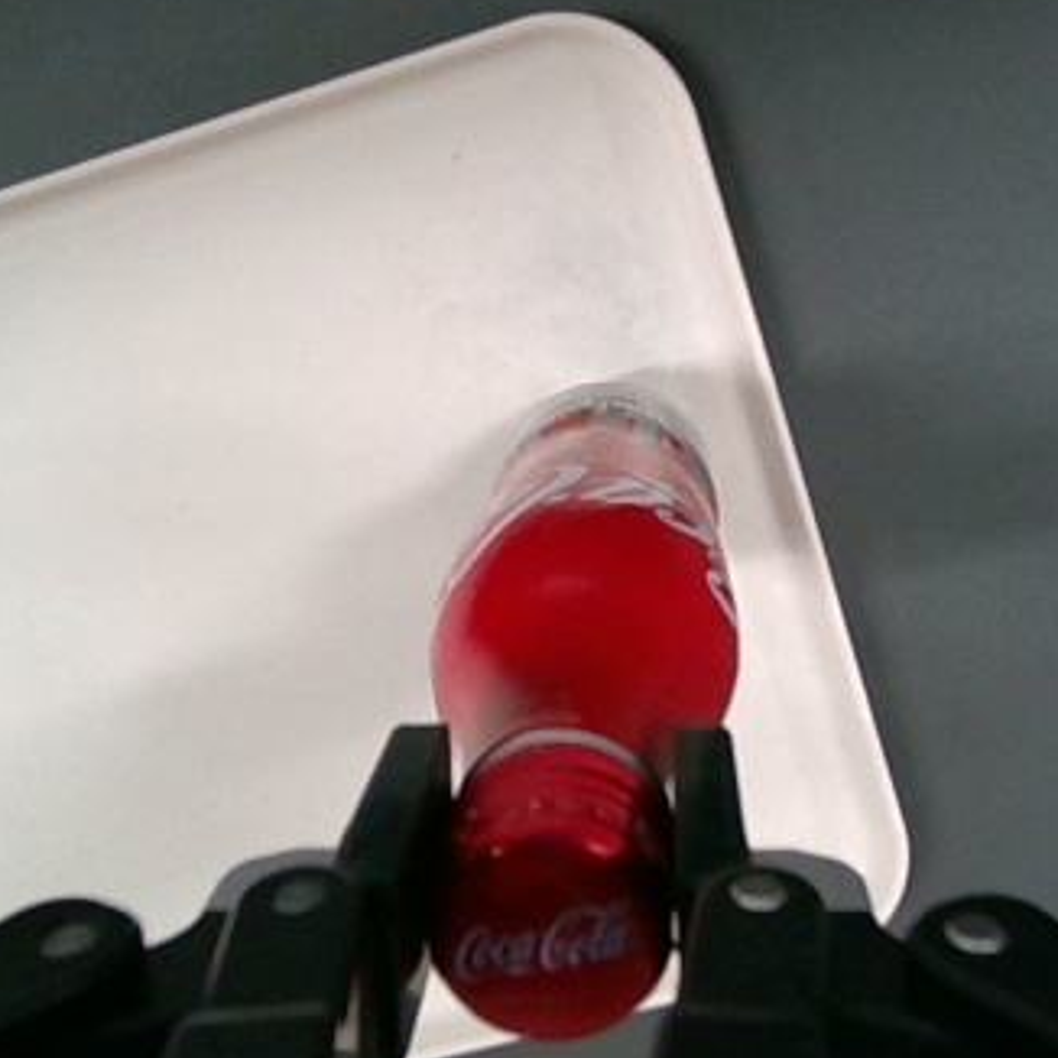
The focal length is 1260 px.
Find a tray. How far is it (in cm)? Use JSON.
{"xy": [17, 527], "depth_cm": 33.7}
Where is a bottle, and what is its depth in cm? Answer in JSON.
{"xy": [589, 611], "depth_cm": 18.2}
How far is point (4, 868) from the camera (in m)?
0.36
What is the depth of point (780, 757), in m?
0.34
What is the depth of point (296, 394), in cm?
32.6
